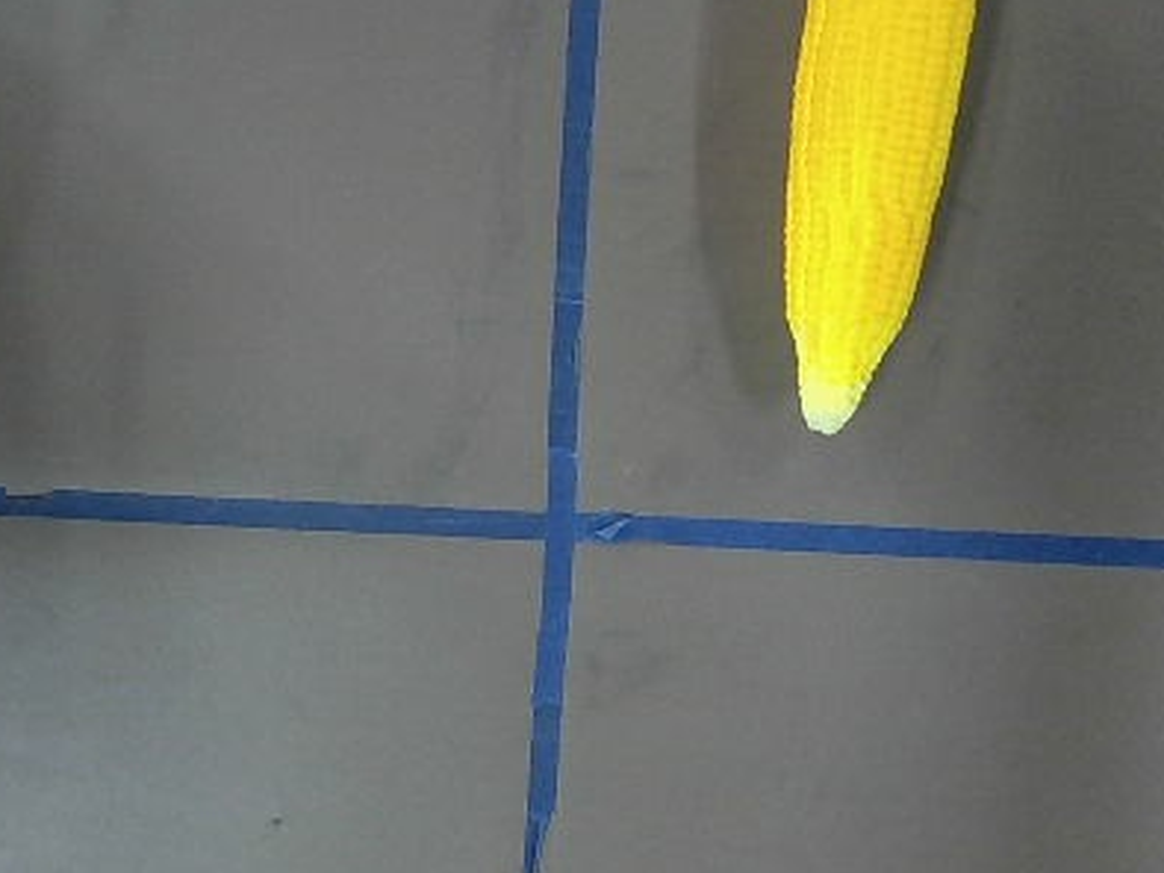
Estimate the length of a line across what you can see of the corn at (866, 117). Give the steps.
Physical size ≈ 4.8 cm
Endpoints: (795, 108), (956, 129)
Size in pixels = √((956 - 795)² + (129 - 108)²) = 162 px
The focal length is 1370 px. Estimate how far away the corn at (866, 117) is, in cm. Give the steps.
Distance from the camera = focal length · physical size / size in pixels = 1370 · 4.8 / 162 = 40.6 cm
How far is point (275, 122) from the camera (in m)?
0.45
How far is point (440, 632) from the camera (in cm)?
46.9
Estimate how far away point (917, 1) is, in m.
0.40
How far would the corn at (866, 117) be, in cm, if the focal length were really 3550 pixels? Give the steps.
Distance from the camera = focal length · physical size / size in pixels = 3550 · 4.8 / 162 = 105.2 cm
